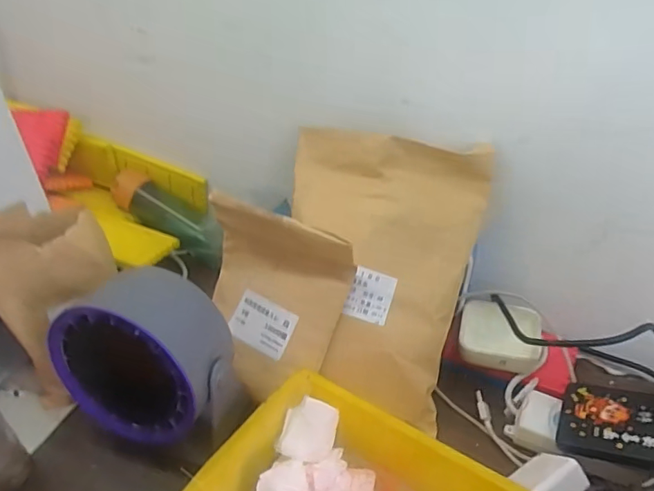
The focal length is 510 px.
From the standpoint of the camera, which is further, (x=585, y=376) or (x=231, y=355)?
(x=585, y=376)

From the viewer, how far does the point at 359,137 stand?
21.35 inches

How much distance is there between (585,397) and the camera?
485 mm

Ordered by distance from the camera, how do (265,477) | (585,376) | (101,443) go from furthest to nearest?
(585,376), (101,443), (265,477)

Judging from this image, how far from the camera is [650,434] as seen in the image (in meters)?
0.429

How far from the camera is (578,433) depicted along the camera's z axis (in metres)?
0.452

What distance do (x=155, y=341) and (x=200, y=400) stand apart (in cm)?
7.1

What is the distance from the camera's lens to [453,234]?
1.718ft

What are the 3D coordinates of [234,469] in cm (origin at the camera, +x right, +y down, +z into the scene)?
(-8.1, 19.6, 43.8)

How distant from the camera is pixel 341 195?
554mm

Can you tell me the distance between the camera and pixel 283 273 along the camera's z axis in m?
0.519

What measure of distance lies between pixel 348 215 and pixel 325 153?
7.4 cm

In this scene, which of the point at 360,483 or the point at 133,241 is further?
the point at 133,241

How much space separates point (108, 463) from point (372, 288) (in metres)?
0.322

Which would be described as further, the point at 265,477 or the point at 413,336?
the point at 413,336

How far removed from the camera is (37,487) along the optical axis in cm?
48.6

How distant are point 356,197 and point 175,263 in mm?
362

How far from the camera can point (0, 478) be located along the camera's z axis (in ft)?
1.488

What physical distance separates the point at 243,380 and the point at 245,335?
0.043m

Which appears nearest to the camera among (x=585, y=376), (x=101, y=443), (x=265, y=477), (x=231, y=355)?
(x=265, y=477)

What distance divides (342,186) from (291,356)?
0.620 feet

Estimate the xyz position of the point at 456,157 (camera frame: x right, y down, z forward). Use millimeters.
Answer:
(132, -90, 525)

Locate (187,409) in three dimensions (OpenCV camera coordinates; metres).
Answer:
(-0.122, 0.143, 0.439)
